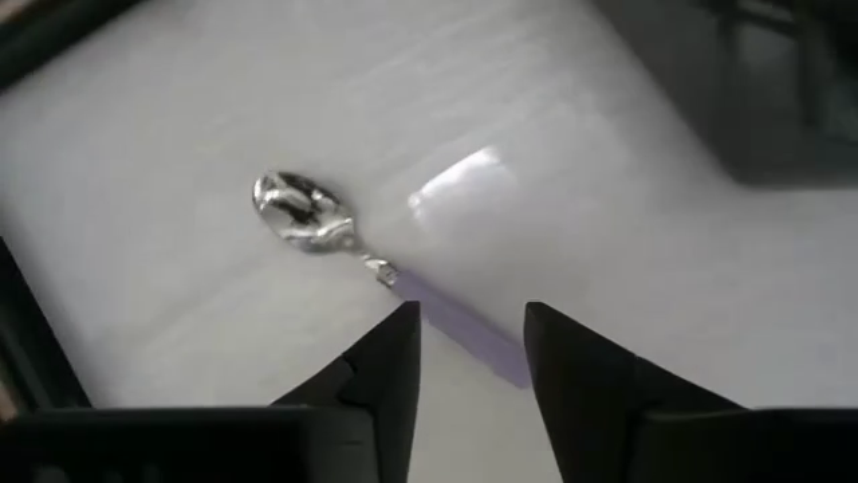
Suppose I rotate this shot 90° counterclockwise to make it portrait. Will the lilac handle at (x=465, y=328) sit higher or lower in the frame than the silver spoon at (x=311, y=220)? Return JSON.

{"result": "higher"}

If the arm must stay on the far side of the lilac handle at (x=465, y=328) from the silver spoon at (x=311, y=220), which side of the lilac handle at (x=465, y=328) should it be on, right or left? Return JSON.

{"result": "right"}

